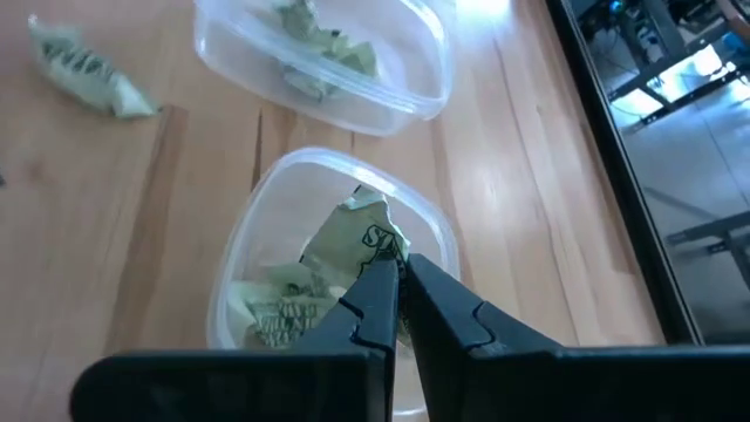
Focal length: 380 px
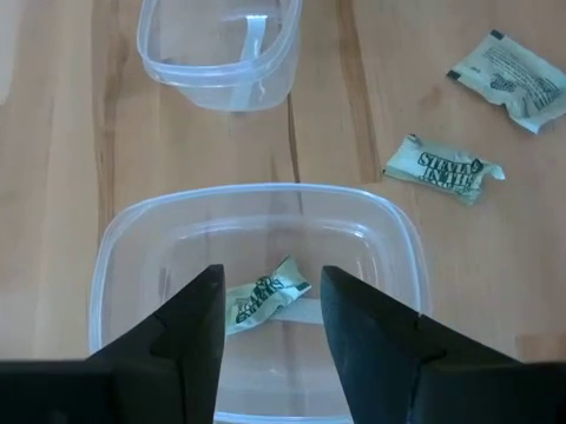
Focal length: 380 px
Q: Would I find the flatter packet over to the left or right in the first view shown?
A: Left.
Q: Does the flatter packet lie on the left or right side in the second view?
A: Right.
